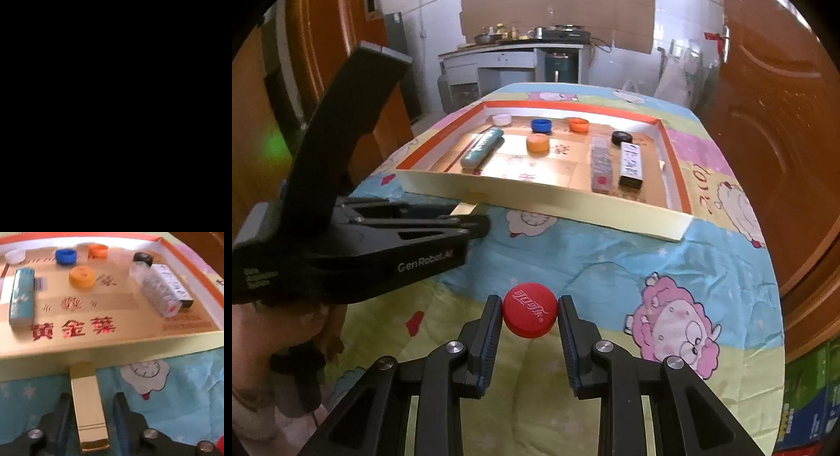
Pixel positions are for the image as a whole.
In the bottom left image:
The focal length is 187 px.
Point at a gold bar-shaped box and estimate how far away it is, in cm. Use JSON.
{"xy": [89, 408], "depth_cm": 11.1}
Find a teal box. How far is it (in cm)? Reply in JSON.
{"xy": [22, 297], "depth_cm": 16.3}
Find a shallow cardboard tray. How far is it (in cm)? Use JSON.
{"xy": [65, 361], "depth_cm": 12.3}
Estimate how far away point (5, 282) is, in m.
0.19
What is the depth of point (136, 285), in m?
0.21
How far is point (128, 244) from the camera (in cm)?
27.9
